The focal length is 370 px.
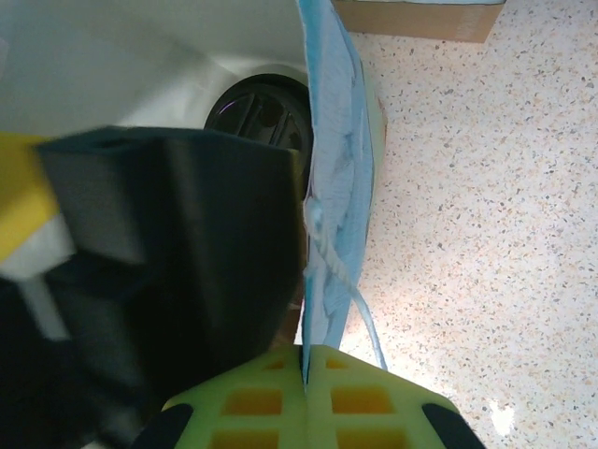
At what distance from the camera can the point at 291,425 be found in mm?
58

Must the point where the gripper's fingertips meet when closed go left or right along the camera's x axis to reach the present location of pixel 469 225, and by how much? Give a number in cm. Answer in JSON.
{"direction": "right", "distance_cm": 14.0}

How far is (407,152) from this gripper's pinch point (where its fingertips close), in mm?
259

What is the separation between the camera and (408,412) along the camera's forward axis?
60 mm

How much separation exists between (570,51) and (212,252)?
1.118 feet

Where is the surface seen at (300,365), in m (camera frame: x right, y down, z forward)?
(0.000, 0.030, 0.079)

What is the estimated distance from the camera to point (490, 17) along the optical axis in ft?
0.841

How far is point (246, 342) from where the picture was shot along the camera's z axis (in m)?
0.080

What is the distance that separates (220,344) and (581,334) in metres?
0.328

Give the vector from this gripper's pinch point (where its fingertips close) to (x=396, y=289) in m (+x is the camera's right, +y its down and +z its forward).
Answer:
(0.084, 0.019, 0.230)

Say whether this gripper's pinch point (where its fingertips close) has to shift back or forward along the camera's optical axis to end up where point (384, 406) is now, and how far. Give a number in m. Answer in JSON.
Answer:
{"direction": "back", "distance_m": 0.027}

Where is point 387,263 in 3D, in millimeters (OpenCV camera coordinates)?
(77, 31, 323)

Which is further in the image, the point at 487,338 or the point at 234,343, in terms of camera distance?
the point at 487,338

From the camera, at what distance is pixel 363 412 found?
70 millimetres

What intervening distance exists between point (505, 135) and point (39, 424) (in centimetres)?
33.2

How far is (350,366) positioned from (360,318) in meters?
0.263

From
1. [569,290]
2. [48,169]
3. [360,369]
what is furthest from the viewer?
[569,290]

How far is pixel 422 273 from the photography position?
12.45 inches

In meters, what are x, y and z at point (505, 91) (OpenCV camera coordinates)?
(0.166, -0.111, 0.293)

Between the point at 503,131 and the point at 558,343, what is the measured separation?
0.582 feet

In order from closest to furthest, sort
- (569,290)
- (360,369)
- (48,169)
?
1. (48,169)
2. (360,369)
3. (569,290)

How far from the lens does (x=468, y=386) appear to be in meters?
0.311

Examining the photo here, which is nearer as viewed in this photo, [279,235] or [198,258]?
[198,258]

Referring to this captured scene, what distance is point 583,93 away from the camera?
279mm

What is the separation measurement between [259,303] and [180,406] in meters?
0.027

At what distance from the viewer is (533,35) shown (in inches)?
11.23

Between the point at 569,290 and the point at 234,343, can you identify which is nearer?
the point at 234,343
